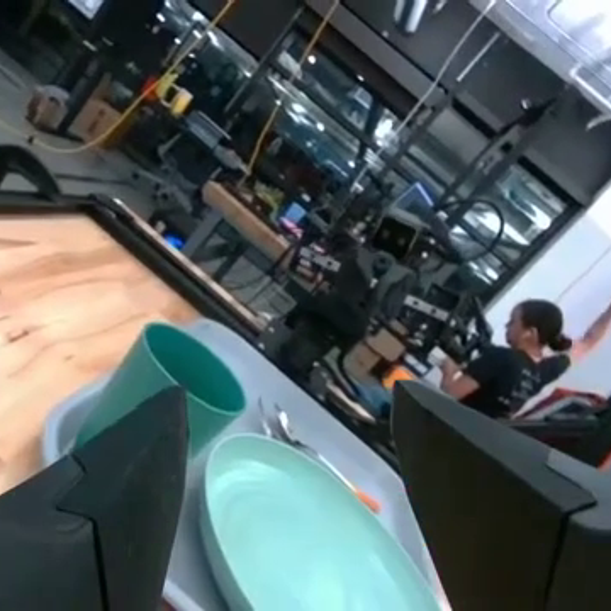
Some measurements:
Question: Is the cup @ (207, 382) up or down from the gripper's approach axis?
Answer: Move the gripper down.

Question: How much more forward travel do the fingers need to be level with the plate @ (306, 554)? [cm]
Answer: About 25.4 cm along the axis.

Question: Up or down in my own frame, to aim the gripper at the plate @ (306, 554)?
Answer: Shift down.

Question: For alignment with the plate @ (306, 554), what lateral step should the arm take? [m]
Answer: Estimate: 0.045 m right.

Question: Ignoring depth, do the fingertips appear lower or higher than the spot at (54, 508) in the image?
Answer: The fingertips are higher in the image.

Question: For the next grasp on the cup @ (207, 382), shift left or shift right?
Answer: From what I can see, left.

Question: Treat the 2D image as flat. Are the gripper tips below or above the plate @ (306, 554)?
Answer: The gripper tips appear above the plate @ (306, 554) in the 2D image.

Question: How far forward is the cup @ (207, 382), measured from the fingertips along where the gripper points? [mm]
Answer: 231 mm in the pointing direction.

